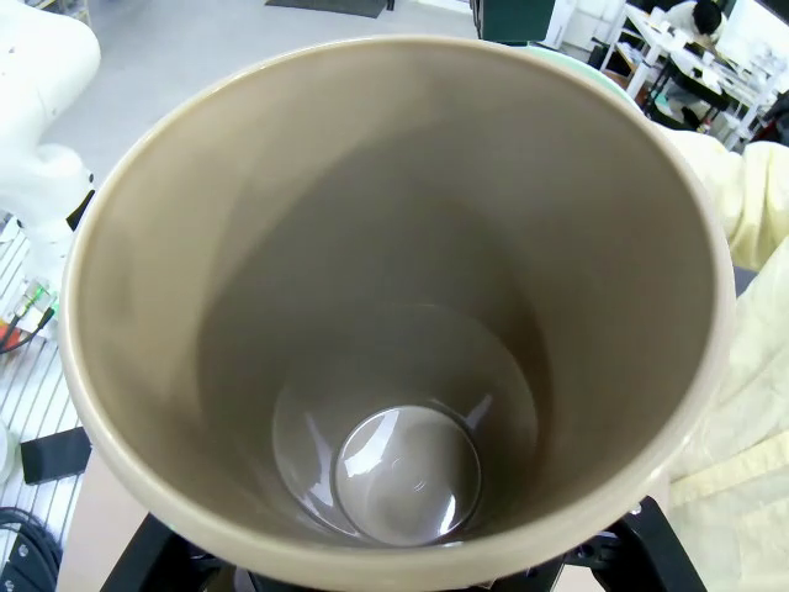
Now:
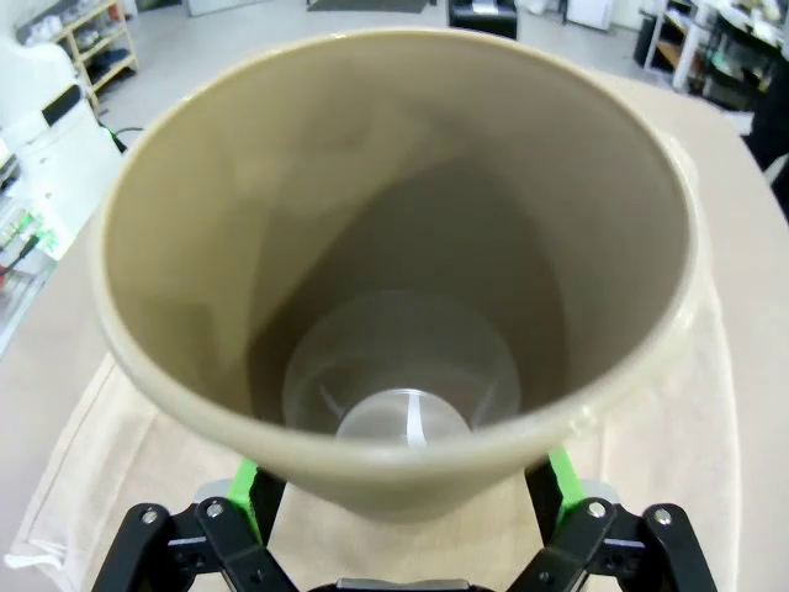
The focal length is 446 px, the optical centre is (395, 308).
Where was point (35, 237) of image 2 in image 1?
[50, 309]
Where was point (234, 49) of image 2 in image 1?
[192, 43]
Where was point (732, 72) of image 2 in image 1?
[673, 113]
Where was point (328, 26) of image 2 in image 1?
[286, 26]
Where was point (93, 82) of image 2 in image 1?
hidden
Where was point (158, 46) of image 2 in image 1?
[116, 29]
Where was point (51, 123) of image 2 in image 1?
[73, 228]
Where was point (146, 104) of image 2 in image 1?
[102, 95]
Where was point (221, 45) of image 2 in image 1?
[179, 36]
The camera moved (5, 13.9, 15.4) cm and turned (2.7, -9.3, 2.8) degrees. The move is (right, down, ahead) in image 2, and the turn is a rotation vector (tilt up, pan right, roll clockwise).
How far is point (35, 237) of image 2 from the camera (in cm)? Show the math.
In image 1: (50, 309)
Lens distortion: too large to triangulate
Depth ≈ 42.4 cm
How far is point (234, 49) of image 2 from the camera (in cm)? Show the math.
In image 1: (192, 43)
Lens distortion: too large to triangulate
Depth ≈ 248.3 cm
